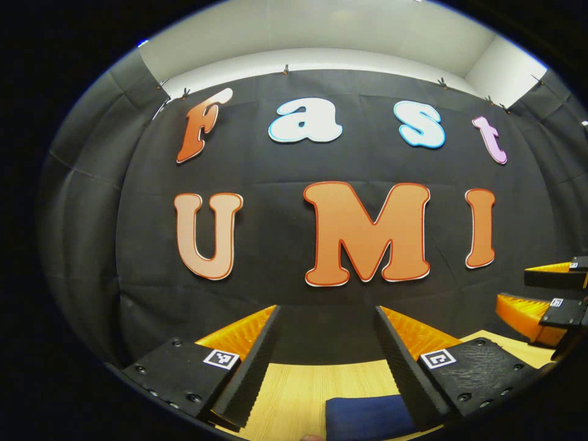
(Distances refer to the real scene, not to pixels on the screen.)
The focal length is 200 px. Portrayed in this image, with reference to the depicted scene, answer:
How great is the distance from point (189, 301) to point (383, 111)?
3.457ft

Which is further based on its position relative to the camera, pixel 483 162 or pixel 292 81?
pixel 292 81

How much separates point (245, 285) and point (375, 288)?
0.389m

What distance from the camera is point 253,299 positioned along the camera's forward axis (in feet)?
1.803

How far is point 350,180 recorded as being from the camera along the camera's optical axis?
0.554 metres

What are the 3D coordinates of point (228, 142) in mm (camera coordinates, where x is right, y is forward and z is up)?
(-238, 613, 307)

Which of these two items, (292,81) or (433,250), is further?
(292,81)

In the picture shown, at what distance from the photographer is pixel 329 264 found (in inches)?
20.72

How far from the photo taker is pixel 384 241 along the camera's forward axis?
1.665 feet

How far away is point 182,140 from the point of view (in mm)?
635

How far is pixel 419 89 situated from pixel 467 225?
721mm

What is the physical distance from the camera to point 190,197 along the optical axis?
0.599m

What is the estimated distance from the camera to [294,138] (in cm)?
59.1

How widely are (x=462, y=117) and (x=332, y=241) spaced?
0.851 metres

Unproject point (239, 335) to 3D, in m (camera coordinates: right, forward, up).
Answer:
(-0.037, 0.099, -0.079)

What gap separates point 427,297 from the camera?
474mm

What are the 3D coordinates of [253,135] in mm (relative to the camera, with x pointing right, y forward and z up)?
(-151, 611, 329)

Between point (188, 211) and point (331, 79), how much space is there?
80.5cm

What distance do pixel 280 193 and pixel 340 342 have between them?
572 millimetres

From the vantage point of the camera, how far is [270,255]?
558 mm
